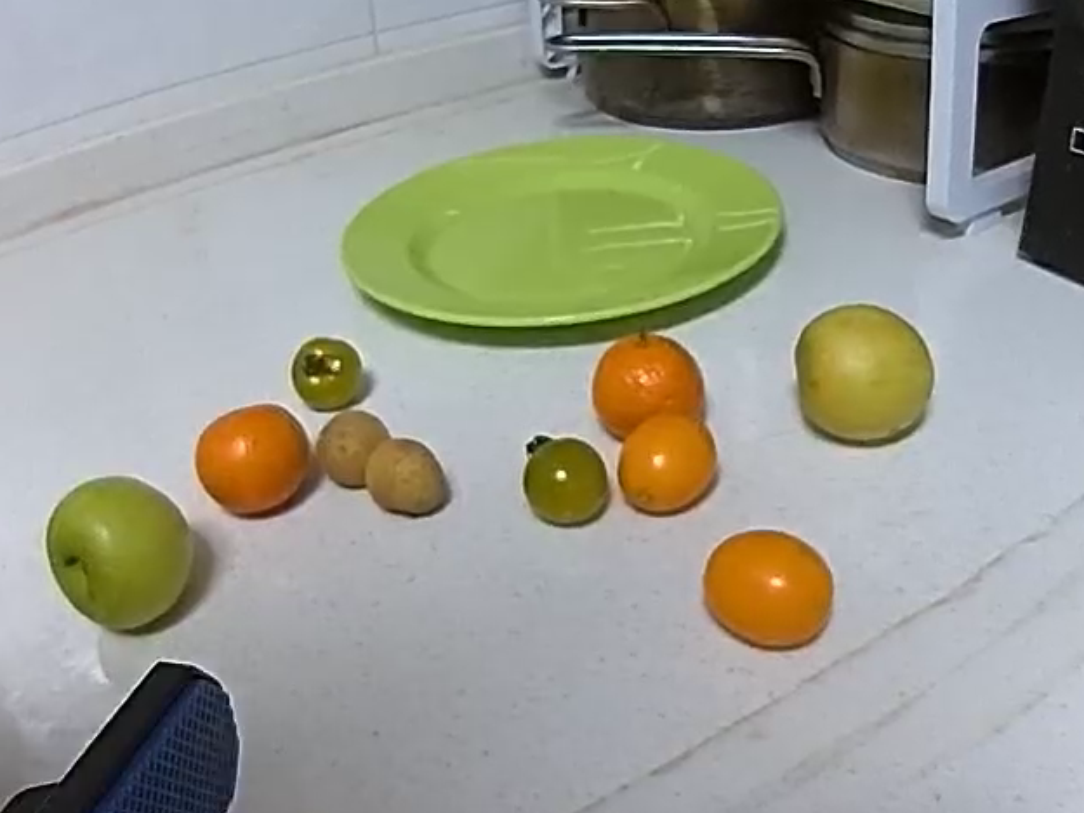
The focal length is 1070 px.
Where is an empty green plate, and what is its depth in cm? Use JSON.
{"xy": [563, 235], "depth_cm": 54.6}
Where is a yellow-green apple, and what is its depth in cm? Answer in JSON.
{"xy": [864, 374], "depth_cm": 36.5}
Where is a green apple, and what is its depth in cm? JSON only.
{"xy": [120, 551], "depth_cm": 29.3}
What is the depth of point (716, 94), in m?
0.68
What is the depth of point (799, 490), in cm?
36.8
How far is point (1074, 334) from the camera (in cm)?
45.2
